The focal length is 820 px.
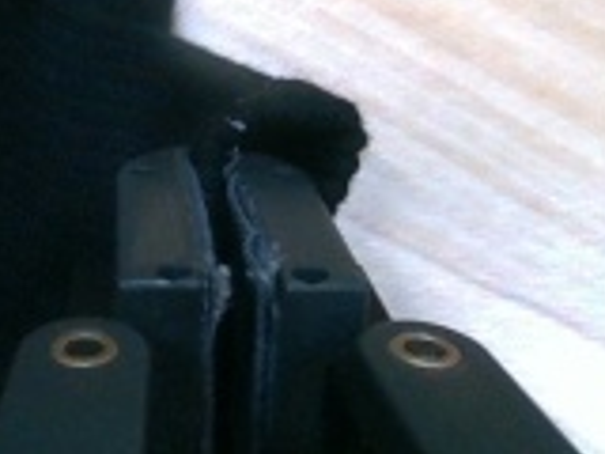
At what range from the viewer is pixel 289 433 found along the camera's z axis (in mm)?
80

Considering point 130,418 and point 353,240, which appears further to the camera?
point 353,240

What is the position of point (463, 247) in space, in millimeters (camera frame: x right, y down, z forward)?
(23, 3, 131)

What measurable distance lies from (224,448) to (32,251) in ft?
0.104

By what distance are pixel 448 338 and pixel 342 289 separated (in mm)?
10

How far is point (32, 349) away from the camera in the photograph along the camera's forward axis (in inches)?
2.69

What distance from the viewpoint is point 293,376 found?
0.260 ft

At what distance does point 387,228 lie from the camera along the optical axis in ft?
0.426

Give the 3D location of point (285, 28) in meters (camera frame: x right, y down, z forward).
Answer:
(-0.003, -0.033, 0.139)

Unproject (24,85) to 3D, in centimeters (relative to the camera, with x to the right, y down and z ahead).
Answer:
(-3.4, -1.7, 9.5)

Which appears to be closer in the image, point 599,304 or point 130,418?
point 130,418

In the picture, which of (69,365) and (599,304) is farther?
(599,304)

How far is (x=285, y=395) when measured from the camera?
0.260ft

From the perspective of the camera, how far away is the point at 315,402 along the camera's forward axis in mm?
80

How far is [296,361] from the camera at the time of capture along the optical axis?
7.9 cm

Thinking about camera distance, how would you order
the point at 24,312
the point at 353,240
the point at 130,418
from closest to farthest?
the point at 130,418, the point at 24,312, the point at 353,240

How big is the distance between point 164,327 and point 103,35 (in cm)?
4.6

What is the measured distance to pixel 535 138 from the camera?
5.50 inches

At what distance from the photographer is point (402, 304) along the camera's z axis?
126 mm

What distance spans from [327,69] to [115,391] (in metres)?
0.084

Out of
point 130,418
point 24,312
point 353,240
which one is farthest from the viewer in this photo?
point 353,240
